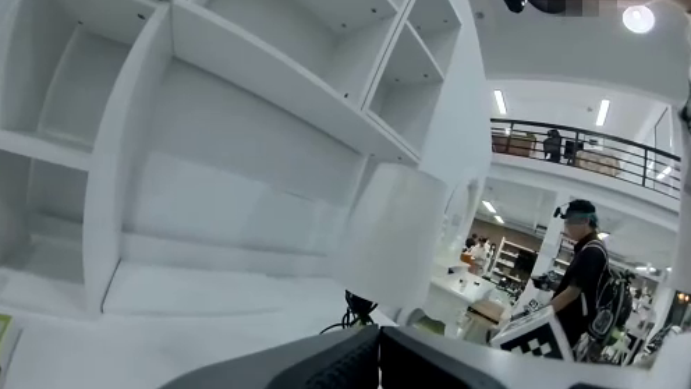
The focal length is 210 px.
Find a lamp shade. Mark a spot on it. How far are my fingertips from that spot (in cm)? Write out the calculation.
Where the fingertips would meet: pixel (392, 320), depth: about 11.0 cm
Lamp shade: pixel (399, 236), depth: about 25.4 cm
Ahead = object depth - fingertip depth = 25.4 - 11.0 = 14.4 cm
Right of the fingertips: about 1.8 cm
Down from the fingertips: about -3.8 cm
Total distance = sqrt(ahead^2 + right^2 + down^2) = sqrt(14.4^2 + 1.8^2 + (-3.8)^2) = 15.0 cm
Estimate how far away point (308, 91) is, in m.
0.395
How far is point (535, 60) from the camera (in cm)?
333.3
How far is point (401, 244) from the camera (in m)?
0.254
